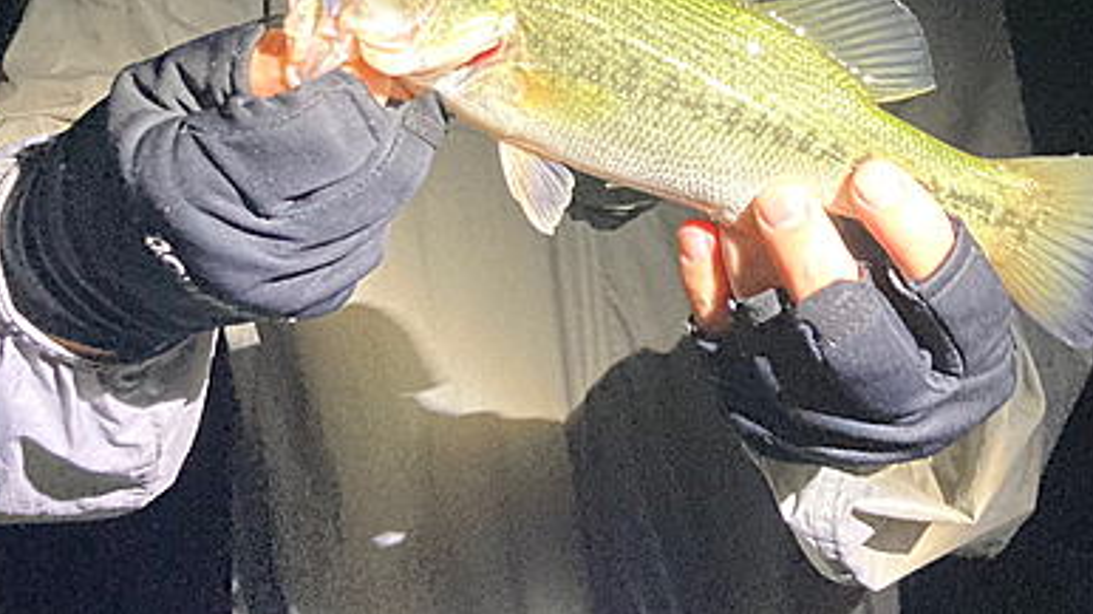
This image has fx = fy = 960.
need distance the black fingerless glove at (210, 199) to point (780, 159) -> 18.5 cm
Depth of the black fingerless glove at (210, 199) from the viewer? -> 29.0 cm
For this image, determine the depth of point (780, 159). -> 33.3 cm
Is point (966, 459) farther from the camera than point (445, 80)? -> yes
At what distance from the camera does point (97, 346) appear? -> 33.7 cm
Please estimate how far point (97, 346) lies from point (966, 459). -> 35.9 cm
